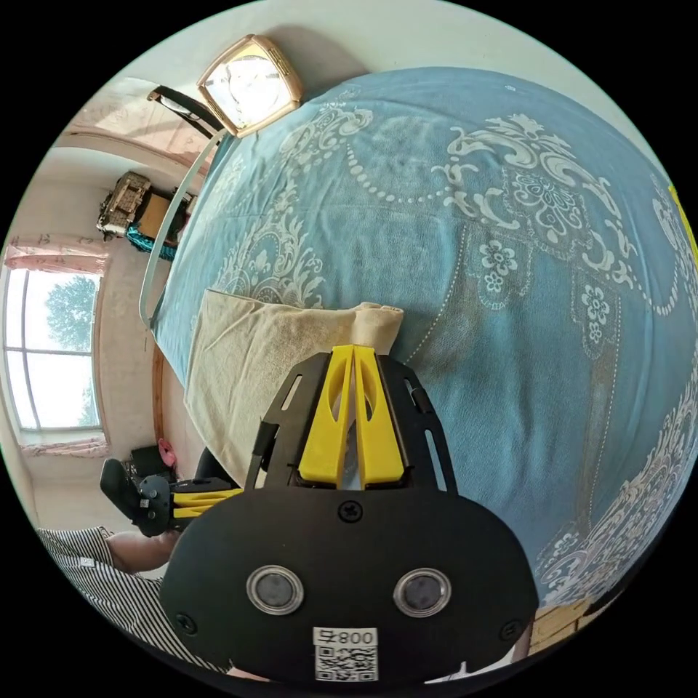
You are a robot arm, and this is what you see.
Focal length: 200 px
[request] Which has the larger depth value, the surface at (502, 238) or the surface at (270, 199)?
[reply] The surface at (270, 199) is deeper.
[request] How far off is the surface at (361, 233) from whoever took this picture, in centimeters?
[reply] Around 20.7 centimeters.
[request] The surface at (358, 230) vs the surface at (249, 371): is the first one nearer the camera?
[reply] yes
[request] Say how far the surface at (502, 238) is from the surface at (361, 233). (in centimeters)
[reply] It comes to 14.8 centimeters.
[request] Depth of the surface at (203, 359) from the viewer, in centimeters?
[reply] 30.4 centimeters or so.
